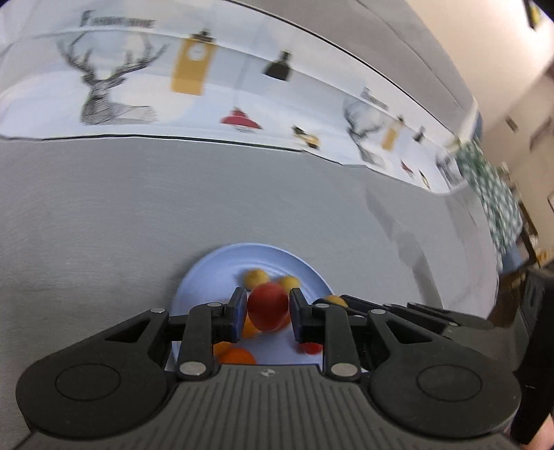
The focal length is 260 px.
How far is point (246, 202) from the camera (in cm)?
34.4
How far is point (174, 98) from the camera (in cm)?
37.3
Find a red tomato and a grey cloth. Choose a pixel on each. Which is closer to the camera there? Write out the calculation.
Red tomato: pixel (268, 300), depth ≈ 14.9 cm
Grey cloth: pixel (104, 224), depth ≈ 23.1 cm
Comparison: 14.9 < 23.1
Closer: red tomato
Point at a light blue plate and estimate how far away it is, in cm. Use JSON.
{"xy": [214, 277], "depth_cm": 25.7}
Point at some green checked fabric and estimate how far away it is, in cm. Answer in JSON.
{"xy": [485, 175], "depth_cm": 85.8}
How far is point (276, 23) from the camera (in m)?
0.357
